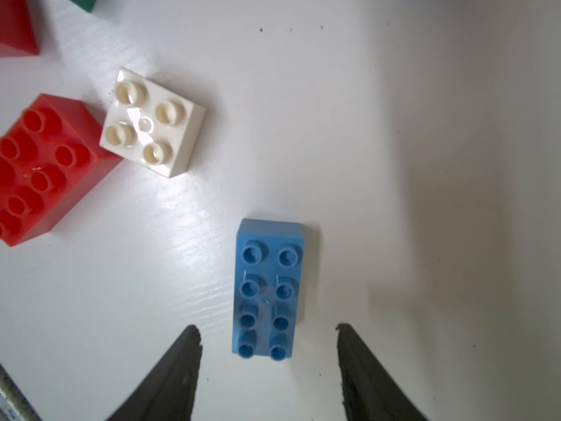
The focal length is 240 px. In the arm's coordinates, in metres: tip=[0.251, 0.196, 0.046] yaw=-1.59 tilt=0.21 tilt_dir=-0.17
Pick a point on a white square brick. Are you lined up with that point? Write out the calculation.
White square brick: pixel (152, 121)
Going straight down, the gripper lands at: (261, 308)
Offset right in the image ≈ -0.045 m
Offset up in the image ≈ 0.081 m
Image right, in the arm's axes = (cos(yaw), sin(yaw)) = (cos(-1.59), sin(-1.59)) = (-0.019, -1.000)
Image up, in the arm's axes = (-sin(yaw), cos(yaw)) = (1.000, -0.019)
Move = offset right × image right + offset up × image up = -0.045 × (-0.019, -1.000) + 0.081 × (1.000, -0.019) = (0.082, 0.043) m
Target = tip + move = (0.251, 0.196) + (0.082, 0.043) = (0.333, 0.239) m
Length of the move = √(0.082² + 0.043²) = 0.093 m
Lined up (within 0.02 m)? 0.093 ≥ 0.02, so no
